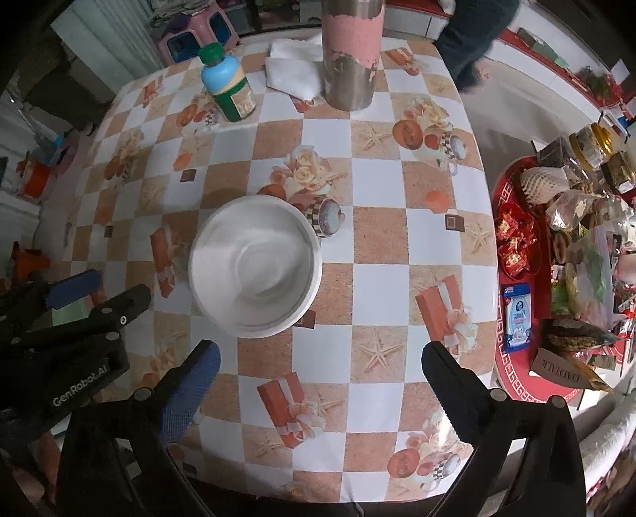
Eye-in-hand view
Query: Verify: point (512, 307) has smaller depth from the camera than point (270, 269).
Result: No.
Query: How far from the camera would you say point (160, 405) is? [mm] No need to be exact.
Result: 63 millimeters.
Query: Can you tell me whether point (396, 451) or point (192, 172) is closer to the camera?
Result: Point (396, 451).
